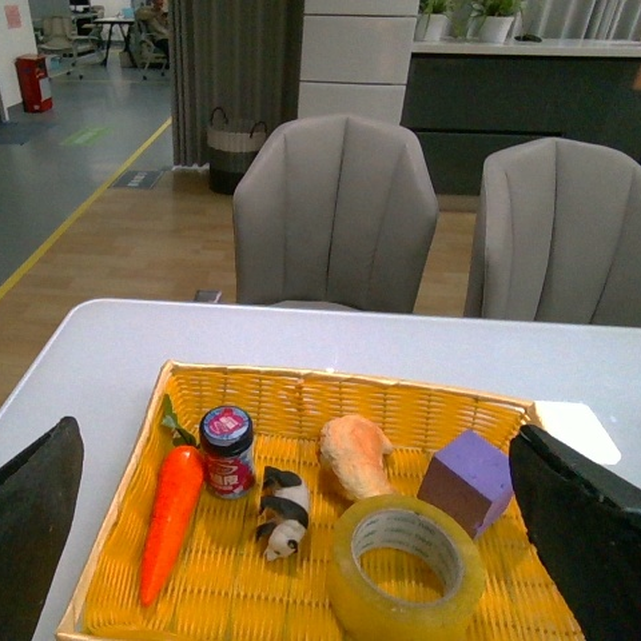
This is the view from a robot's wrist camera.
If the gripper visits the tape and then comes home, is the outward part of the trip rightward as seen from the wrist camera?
yes

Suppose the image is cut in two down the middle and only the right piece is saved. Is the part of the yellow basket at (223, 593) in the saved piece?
no

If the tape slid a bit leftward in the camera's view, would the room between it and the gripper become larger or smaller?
smaller

